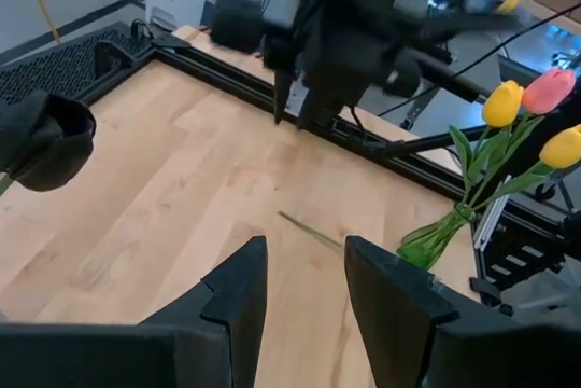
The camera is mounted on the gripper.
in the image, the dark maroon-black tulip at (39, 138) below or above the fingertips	Above.
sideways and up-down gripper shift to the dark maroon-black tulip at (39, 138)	Left 0.096m, up 0.033m.
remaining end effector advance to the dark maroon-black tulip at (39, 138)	0.029m.
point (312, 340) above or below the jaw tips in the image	Below.
